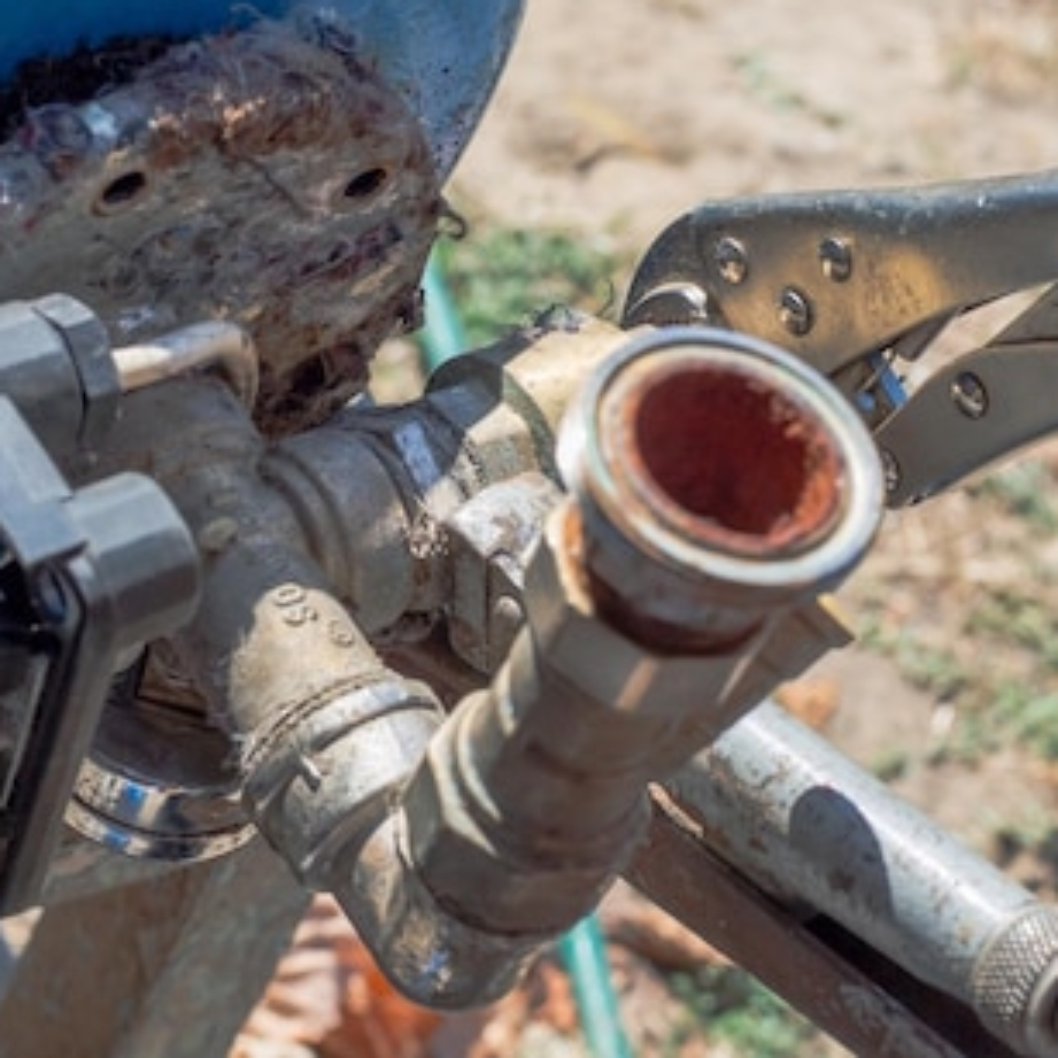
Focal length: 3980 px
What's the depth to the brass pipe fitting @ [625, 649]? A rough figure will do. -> approximately 51 centimeters
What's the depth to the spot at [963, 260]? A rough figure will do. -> approximately 64 centimeters
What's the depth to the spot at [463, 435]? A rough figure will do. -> approximately 64 centimeters
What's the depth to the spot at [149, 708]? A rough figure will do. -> approximately 65 centimeters
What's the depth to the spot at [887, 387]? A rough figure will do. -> approximately 67 centimeters
